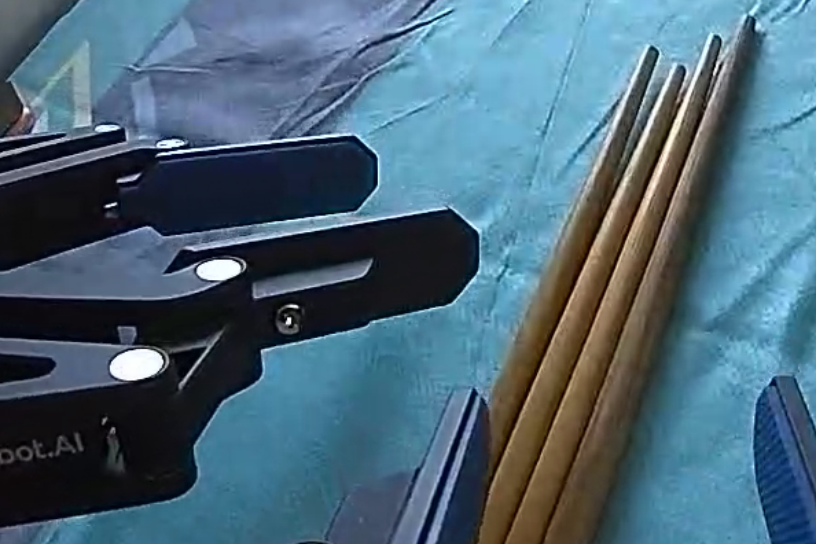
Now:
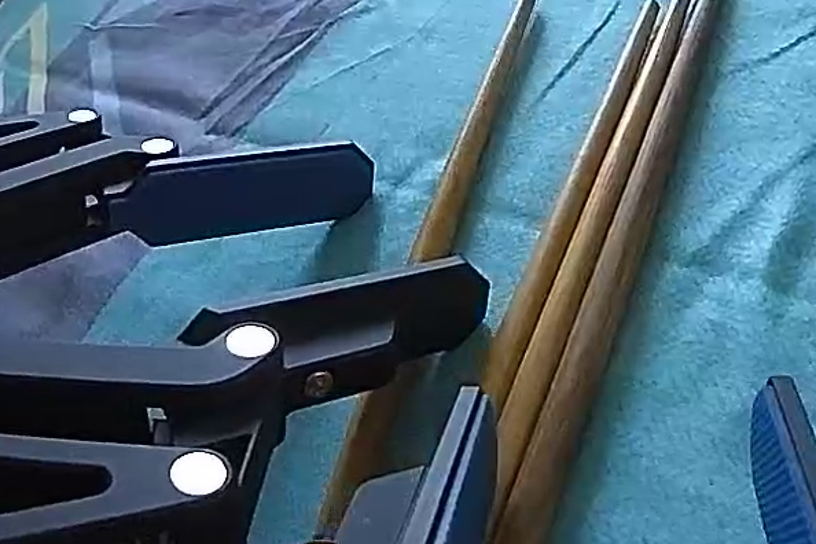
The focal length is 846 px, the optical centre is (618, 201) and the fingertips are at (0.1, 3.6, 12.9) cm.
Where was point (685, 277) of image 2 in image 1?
[706, 343]
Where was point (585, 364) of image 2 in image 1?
[612, 425]
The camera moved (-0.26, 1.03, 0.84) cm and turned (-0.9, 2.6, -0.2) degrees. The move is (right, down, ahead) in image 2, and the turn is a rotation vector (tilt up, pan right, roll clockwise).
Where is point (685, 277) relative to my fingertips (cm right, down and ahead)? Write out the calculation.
Match in image 1: (706, 343)
Lens distortion: small
Without the rotation = (706, 343) rotated by (0.9, -2.6, 0.2) degrees = (667, 329)
Disparity in y = 329 - 277 = 52 px
Pixels from centre = 329 - 201 = 128 px
Depth = (focal length * move down - pixels from centre * move ahead) / disparity = (846 * 1.03 - 128 * 0.84) / 52 = (871.38 - 107.52) / 52 = 763.86 / 52 = 14.7 cm
Right of the camera = (x - centre x) * depth / focal length = (685 - 618) * 14.7 / 846 = 1.2 cm
Down from the camera = (y - centre y) * depth / focal length = (277 - 201) * 14.7 / 846 = 1.3 cm
From the fingertips = (right, down, depth) - fingertips = (1.2, 1.3, 14.7) - (0.1, 3.6, 12.9) = (1.1, -2.3, 1.8) cm
Would the fingertips close on that exact spot? no
